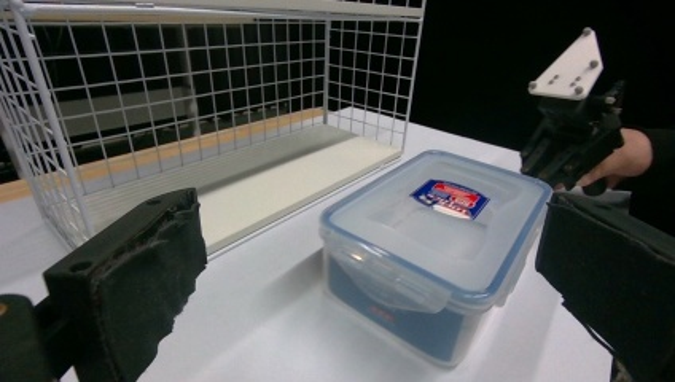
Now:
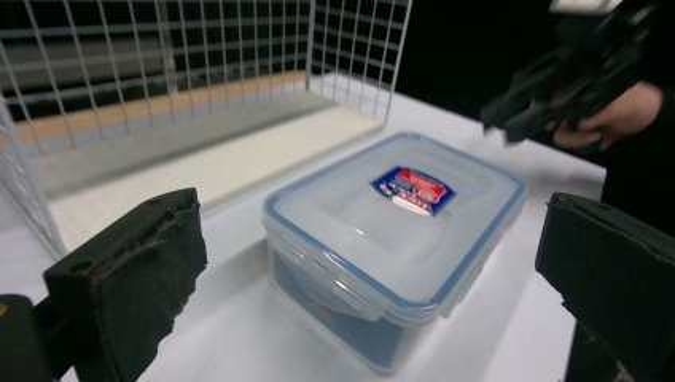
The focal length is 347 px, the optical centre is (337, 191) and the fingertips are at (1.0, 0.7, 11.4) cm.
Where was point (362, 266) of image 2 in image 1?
[420, 264]
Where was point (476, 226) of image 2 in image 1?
[513, 227]
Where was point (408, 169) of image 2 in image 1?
[441, 181]
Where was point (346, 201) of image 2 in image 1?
[392, 211]
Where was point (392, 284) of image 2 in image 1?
[449, 277]
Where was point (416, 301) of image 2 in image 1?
[474, 290]
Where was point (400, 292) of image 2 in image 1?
[458, 283]
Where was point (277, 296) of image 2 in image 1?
[330, 305]
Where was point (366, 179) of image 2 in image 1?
[406, 191]
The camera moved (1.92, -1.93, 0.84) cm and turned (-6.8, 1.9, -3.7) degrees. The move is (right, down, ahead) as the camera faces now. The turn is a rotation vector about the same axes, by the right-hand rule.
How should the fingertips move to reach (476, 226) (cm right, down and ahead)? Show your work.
Match in image 1: (513, 227)
Lens distortion: small
Corrected for the turn = (513, 227) rotated by (6.8, -1.9, 3.7) degrees = (496, 196)
Parallax in y = 196 - 226 = -30 px
Pixels from centre = 196 - 191 = 5 px
Depth = (focal length × move down - pixels from centre × move ahead) / parallax = (347 × (-1.93) - 5 × 0.84) / (-30) = (-669.71 - 4.2) / (-30) = -673.91 / (-30) = 22.5 cm
Right of the camera = (x - centre x) × depth / focal length = (476 - 337) × 22.5 / 347 = 9.0 cm
Down from the camera = (y - centre y) × depth / focal length = (226 - 191) × 22.5 / 347 = 2.3 cm
From the fingertips = (right, down, depth) - fingertips = (9.0, 2.3, 22.5) - (1.0, 0.7, 11.4) = (8.0, 1.6, 11.1) cm
Between the fingers? no
